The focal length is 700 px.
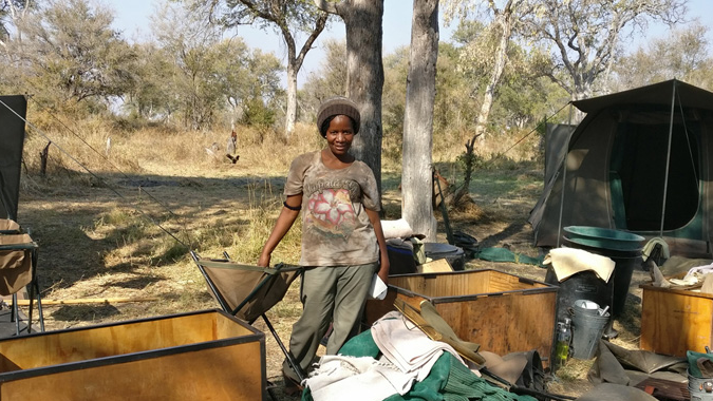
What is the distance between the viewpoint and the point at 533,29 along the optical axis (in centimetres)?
3254

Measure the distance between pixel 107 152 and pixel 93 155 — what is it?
80cm

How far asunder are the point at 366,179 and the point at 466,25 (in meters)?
40.3

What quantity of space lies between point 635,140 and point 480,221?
3117 millimetres

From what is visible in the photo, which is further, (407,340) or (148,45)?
(148,45)

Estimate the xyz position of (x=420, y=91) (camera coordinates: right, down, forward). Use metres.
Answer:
(0.83, -1.40, 9.01)

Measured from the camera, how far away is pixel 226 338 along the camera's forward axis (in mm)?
3545

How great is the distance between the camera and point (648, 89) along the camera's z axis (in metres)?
8.69

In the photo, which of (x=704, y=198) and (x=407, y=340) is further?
(x=704, y=198)

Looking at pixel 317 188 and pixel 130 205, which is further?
pixel 130 205

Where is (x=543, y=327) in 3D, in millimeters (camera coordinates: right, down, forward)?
(1350, 918, 4943)

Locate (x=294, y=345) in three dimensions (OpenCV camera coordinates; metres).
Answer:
(-0.36, 0.84, 4.04)

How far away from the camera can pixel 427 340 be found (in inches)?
146

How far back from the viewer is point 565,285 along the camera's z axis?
20.1ft

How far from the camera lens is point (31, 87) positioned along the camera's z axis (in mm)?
26391

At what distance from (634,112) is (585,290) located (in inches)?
190

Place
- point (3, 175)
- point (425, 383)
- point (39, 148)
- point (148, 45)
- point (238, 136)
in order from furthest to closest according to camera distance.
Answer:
point (148, 45) → point (238, 136) → point (39, 148) → point (3, 175) → point (425, 383)

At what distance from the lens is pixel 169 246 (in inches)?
370

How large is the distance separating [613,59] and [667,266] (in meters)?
30.7

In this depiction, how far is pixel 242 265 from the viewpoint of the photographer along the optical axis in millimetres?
3850

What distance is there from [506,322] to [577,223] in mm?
5967

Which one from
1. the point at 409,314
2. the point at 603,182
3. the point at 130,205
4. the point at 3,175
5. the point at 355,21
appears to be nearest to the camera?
the point at 409,314

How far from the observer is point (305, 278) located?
3.98 m
